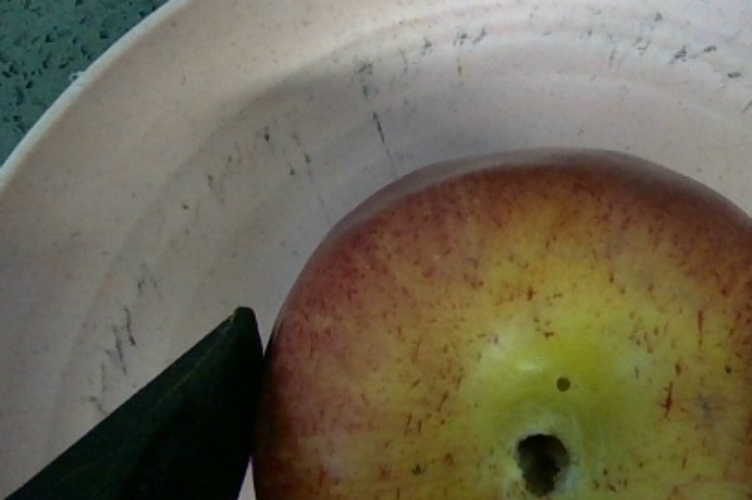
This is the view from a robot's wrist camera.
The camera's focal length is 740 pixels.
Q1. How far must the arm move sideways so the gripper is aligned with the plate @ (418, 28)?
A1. Left: 0.7 inches.

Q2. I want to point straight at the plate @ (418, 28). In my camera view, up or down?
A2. Up.

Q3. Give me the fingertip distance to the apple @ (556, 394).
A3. 1.2 inches.

